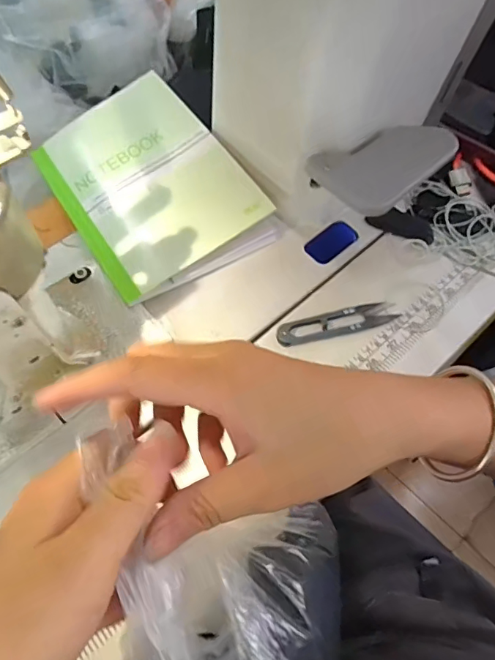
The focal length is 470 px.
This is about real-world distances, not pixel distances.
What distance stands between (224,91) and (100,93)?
0.210 m

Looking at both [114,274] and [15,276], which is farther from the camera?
[114,274]

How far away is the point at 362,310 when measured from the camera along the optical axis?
1.292 ft

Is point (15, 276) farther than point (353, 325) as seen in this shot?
No

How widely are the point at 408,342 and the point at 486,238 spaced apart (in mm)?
137

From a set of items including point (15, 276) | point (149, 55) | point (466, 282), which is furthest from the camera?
point (149, 55)

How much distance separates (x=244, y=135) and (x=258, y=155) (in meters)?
0.020

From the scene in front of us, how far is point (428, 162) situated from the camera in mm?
364

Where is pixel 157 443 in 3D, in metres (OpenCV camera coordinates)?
(-0.035, 0.044, 0.184)

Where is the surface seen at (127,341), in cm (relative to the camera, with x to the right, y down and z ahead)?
(-9.2, 0.9, 36.3)

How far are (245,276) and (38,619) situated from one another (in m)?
0.308

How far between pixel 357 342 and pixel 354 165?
0.450 feet

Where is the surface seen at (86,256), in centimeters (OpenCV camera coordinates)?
(-13.5, -6.2, 39.6)

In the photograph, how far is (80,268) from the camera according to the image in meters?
0.386

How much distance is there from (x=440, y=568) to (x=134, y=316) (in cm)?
35.3

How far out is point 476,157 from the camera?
47.0cm

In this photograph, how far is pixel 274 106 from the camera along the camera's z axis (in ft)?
1.168

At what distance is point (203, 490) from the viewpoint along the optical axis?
0.186 meters

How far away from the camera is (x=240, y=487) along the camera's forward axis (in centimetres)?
18.4

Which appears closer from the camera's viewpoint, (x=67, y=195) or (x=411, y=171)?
(x=411, y=171)

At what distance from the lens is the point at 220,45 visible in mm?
357

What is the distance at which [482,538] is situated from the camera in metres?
0.958

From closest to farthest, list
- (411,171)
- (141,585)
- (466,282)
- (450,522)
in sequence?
(141,585)
(411,171)
(466,282)
(450,522)
